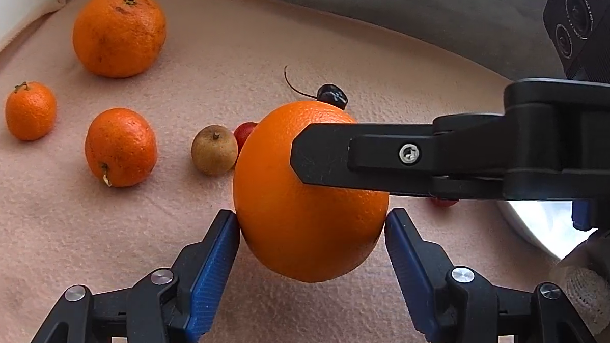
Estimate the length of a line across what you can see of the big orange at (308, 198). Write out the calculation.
Physical size: about 6.7 cm
Endpoints: (270, 113), (342, 274)
Apparent size = sqrt((342 - 270)^2 + (274 - 113)^2) = 176 px
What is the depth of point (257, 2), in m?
0.324
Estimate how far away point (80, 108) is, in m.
0.165
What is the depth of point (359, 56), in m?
0.319
